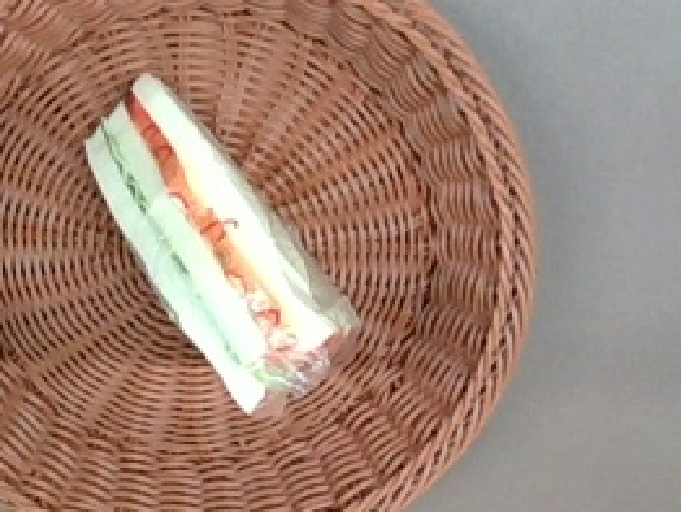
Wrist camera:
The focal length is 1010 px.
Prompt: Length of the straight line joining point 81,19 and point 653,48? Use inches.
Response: 10.2 in.

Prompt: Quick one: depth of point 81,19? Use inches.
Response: 16.8 in.

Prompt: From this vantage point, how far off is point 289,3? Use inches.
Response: 16.9 in.

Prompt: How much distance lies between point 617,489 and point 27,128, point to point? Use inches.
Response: 13.7 in.

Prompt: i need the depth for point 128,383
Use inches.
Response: 19.0 in.

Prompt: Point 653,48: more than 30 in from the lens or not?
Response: No.

